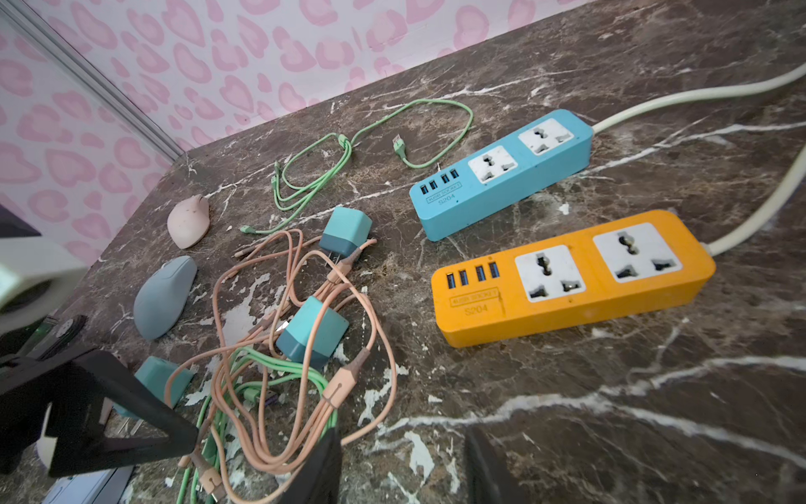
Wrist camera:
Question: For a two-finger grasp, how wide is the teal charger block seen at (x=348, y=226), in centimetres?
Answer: about 4.4 centimetres

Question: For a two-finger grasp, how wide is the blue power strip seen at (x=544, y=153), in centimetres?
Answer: about 5.6 centimetres

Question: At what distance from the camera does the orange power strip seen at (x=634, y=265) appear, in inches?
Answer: about 6.7 inches

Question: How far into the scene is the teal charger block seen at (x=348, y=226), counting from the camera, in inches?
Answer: about 11.2 inches

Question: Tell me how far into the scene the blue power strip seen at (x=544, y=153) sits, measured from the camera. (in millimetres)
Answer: about 240 millimetres

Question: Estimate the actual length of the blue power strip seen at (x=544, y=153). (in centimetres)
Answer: about 15.9 centimetres

